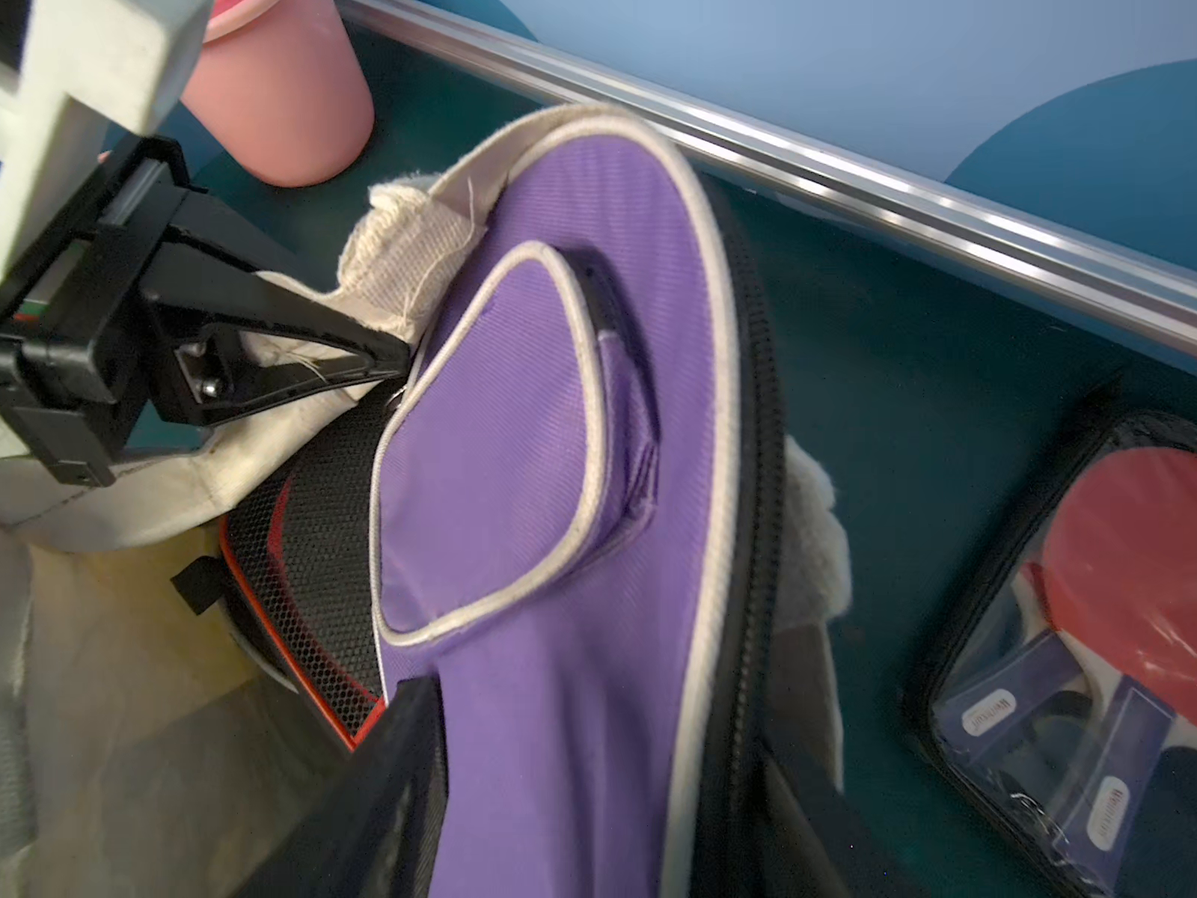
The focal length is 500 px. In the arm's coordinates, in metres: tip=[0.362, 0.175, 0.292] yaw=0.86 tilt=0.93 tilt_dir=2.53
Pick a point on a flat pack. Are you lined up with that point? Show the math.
Flat pack: pixel (1148, 637)
Spot straight below the gripper: (566, 716)
Gap right in the image ~ 0.308 m
Gap up in the image ~ 0.035 m
Image right, in the arm's axes = (cos(yaw), sin(yaw)) = (cos(0.86), sin(0.86)) = (0.652, 0.758)
Image up, in the arm's axes = (-sin(yaw), cos(yaw)) = (-0.758, 0.652)
Move = gap right * image right + gap up * image up = 0.308 * (0.652, 0.758) + 0.035 * (-0.758, 0.652) = (0.174, 0.256) m
New position = tip + move = (0.362, 0.175) + (0.174, 0.256) = (0.536, 0.431) m
Length of the move = sqrt(0.174**2 + 0.256**2) = 0.310 m
Lined up (within 0.02 m)? 0.310 >= 0.02, so no
